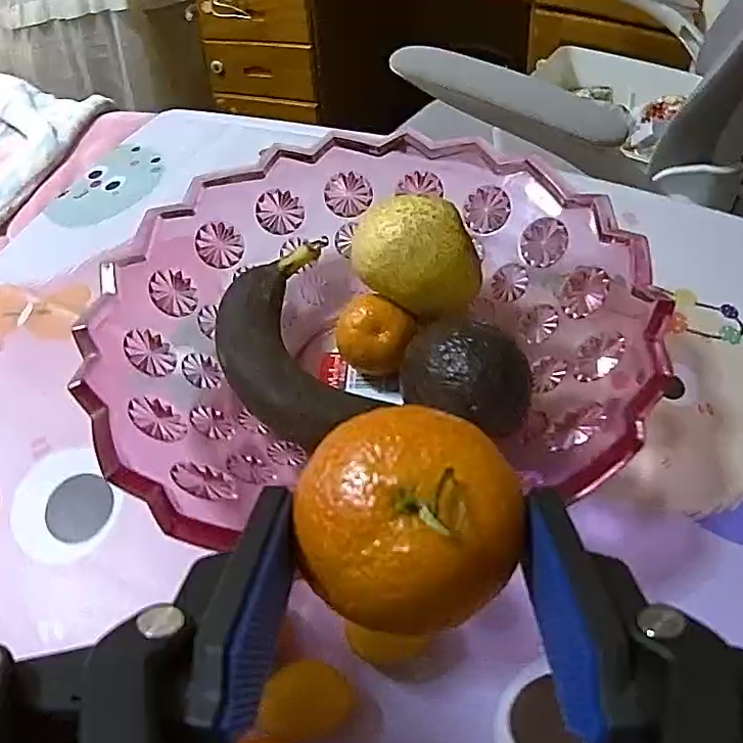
Operator: Benchmarked against the pink bowl at (x=567, y=283), is the orange at (x=408, y=509) farther or closer from the viewer's standpoint?
a: farther b: closer
Robot: b: closer
Operator: Which side of the image would the pink bowl at (x=567, y=283) move toward on its way to the orange at (x=408, y=509), the left or the right?
a: left b: right
Robot: a: left
Operator: Relative to where the orange at (x=408, y=509) is in the frame, is the pink bowl at (x=567, y=283) up or down?
a: down b: up
Robot: b: up
Operator: The orange at (x=408, y=509) narrower than 10 centimetres?
a: No b: Yes
Robot: b: Yes
